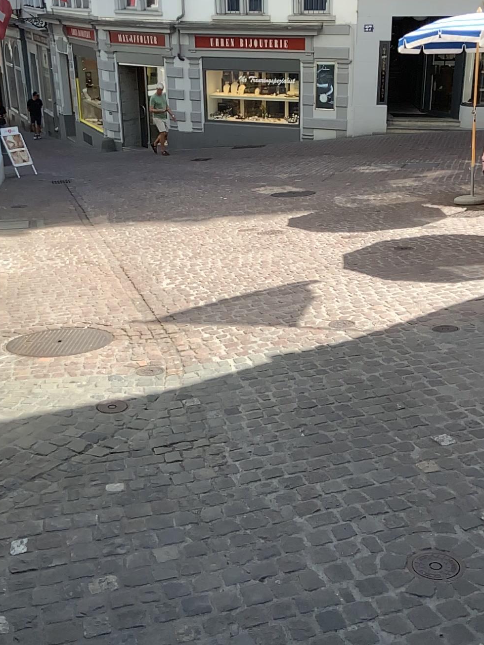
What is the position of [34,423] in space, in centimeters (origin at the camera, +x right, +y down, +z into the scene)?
(-103, 50, 398)

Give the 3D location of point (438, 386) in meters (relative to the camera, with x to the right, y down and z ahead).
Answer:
(1.05, 0.34, 4.20)

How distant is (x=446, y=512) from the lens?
300 centimetres

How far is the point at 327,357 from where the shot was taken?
15.5ft

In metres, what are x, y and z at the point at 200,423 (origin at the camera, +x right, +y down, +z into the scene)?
(-0.20, 0.50, 3.95)

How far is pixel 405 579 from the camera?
8.63ft

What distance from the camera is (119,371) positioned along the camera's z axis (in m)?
4.68

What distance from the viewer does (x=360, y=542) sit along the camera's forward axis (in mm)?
2858

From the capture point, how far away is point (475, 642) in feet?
7.60

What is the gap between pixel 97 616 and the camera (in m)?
2.58

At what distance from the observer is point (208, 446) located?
3.70 meters

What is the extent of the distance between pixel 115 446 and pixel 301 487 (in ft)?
3.14

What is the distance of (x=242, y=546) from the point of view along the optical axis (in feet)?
9.50
